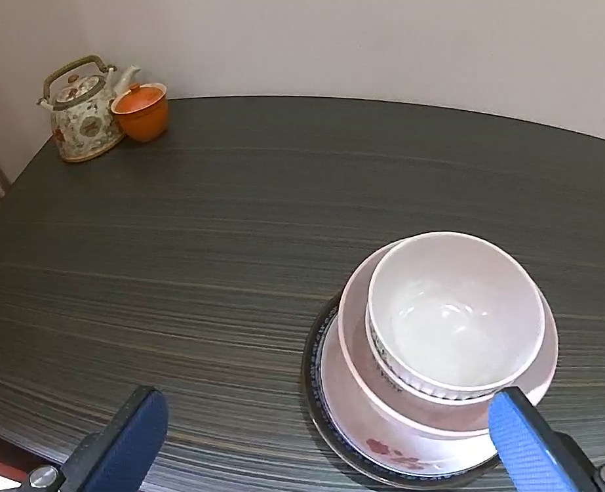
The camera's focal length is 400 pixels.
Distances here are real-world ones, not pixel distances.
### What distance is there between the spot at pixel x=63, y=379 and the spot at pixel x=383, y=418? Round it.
I'd say 31 cm.

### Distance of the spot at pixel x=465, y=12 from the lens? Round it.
It's 48 cm away.

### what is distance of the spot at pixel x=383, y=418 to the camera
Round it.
22 cm from the camera.

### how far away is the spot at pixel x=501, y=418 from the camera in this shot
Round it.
Maybe 10 cm.

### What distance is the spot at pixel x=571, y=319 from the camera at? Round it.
34 cm from the camera.

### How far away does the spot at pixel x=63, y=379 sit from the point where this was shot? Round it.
Estimated at 33 cm.

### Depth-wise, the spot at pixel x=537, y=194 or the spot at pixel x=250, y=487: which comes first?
Pretty sure it's the spot at pixel x=250, y=487.

